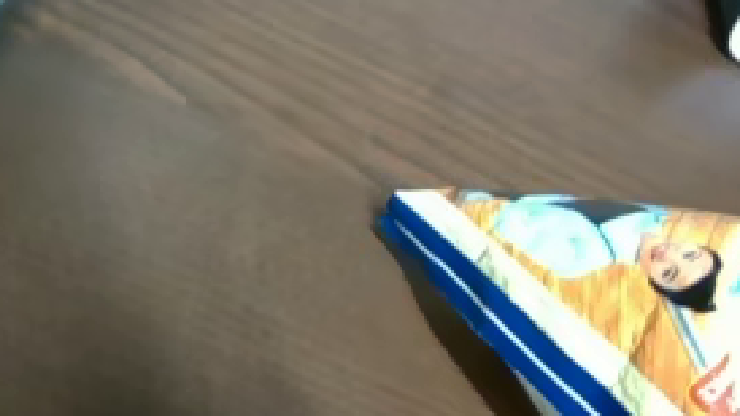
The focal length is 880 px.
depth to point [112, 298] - 248 mm
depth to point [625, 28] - 481 mm
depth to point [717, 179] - 425 mm
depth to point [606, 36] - 467 mm
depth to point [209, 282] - 268 mm
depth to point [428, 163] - 347 mm
